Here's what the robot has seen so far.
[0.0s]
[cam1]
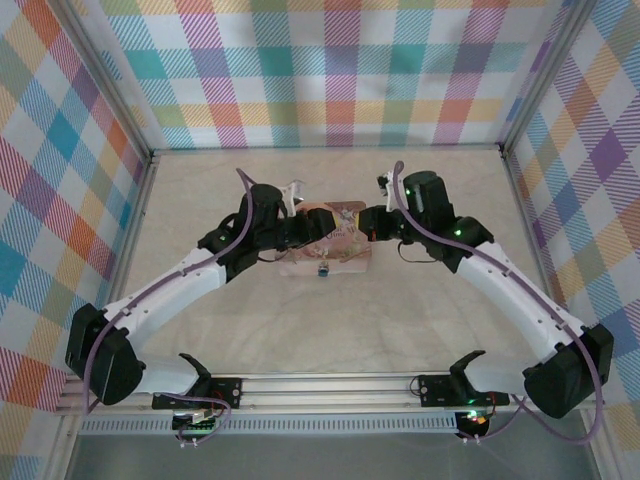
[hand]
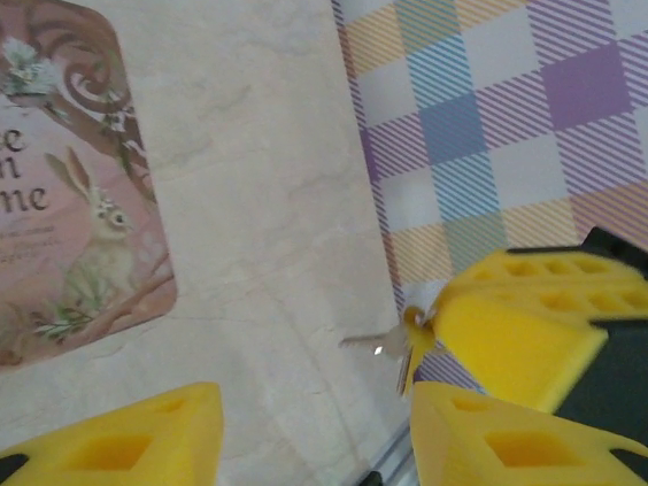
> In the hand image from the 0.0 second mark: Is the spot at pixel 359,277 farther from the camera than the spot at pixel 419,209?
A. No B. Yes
A
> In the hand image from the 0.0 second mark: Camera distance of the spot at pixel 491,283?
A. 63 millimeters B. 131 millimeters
B
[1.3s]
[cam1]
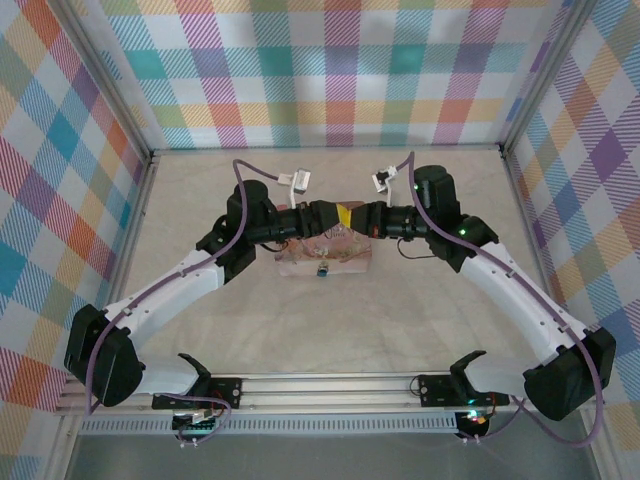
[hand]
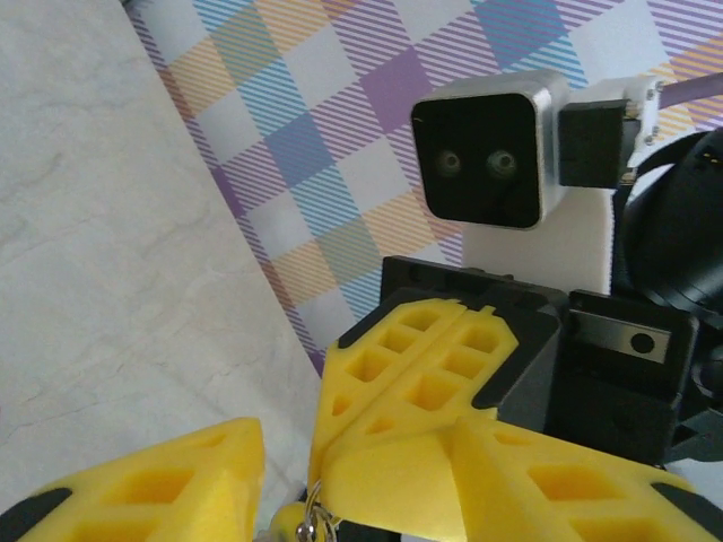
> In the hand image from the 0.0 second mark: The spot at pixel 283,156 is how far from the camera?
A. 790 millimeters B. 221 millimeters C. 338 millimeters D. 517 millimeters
D
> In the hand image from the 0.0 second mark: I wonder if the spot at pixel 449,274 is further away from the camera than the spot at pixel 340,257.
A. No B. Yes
B
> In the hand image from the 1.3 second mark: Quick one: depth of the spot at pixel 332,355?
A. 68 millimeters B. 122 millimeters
B
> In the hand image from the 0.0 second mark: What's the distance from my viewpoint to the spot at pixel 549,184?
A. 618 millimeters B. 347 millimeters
A
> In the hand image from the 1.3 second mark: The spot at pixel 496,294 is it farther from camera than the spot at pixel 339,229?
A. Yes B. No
B
